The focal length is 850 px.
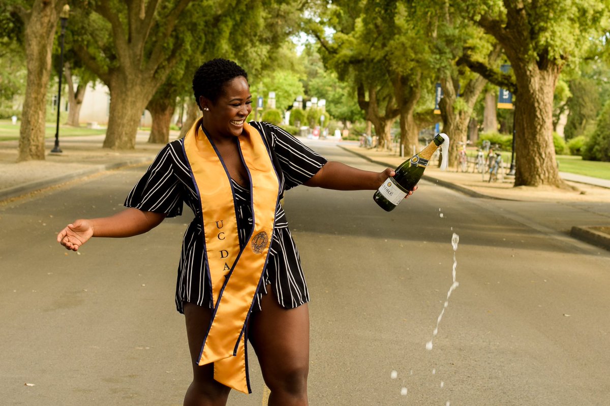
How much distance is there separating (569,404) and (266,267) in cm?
254

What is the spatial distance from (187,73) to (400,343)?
3719cm

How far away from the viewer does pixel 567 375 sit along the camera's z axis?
562 cm

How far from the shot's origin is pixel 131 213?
3572mm

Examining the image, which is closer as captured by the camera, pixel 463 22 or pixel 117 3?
pixel 463 22

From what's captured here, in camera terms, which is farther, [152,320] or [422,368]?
[152,320]

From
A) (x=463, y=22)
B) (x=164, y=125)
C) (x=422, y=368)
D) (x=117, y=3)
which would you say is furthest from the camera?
(x=164, y=125)

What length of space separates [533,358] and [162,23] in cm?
3103

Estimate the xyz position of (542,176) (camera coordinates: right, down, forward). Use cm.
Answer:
(638, -71, 2281)

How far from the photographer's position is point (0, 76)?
69500 mm

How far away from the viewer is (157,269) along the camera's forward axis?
9.01m

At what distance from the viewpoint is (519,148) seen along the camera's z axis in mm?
23062

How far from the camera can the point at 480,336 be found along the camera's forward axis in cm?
659

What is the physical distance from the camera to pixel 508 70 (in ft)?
97.5

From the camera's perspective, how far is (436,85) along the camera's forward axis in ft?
123

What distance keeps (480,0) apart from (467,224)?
7341mm

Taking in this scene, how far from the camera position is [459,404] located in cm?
491

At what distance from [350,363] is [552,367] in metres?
1.40

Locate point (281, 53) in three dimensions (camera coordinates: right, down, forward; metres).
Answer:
(-1.42, -9.17, 51.97)

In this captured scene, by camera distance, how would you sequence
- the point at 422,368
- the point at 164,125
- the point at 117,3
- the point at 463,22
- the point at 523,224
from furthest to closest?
the point at 164,125, the point at 117,3, the point at 463,22, the point at 523,224, the point at 422,368

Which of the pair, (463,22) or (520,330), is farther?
(463,22)

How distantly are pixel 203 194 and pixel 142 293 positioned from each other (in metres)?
4.65

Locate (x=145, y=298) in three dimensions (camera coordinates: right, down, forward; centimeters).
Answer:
(-142, 85, 754)
